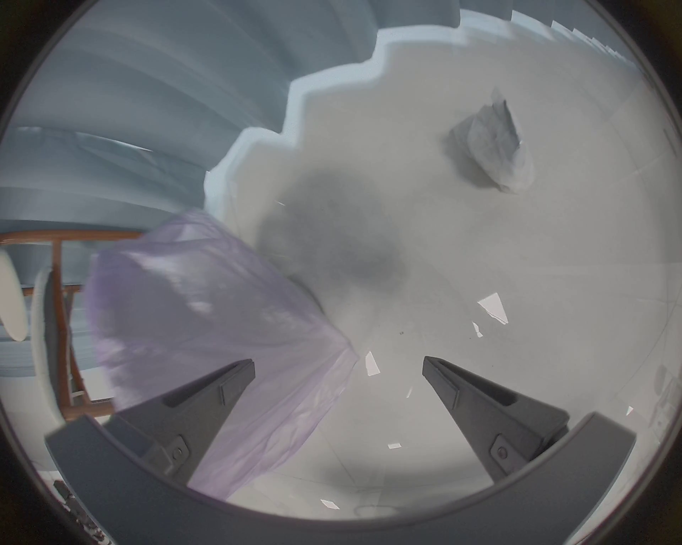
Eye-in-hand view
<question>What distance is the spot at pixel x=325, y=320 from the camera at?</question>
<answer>0.260 m</answer>
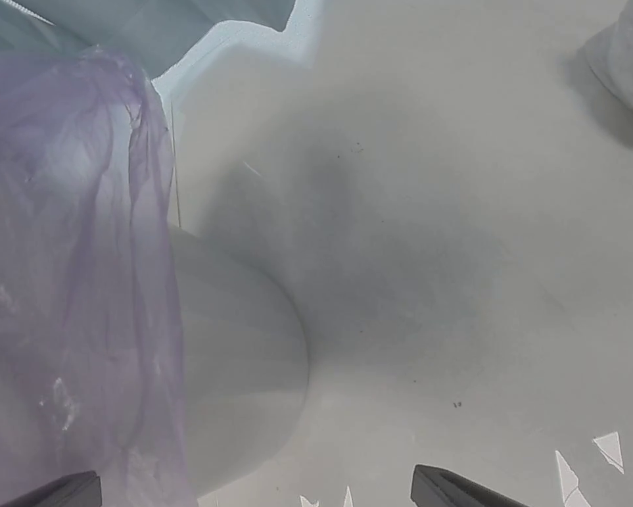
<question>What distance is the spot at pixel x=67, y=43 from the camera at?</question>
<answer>0.286 m</answer>
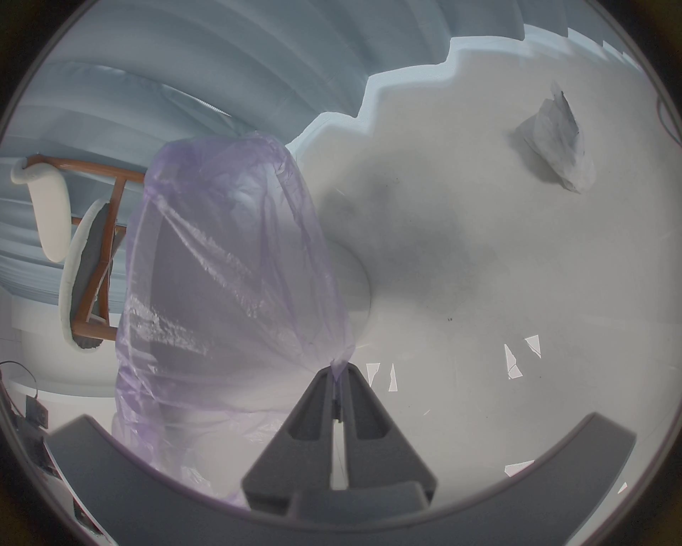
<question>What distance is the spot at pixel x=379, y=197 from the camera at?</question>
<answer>0.260 m</answer>
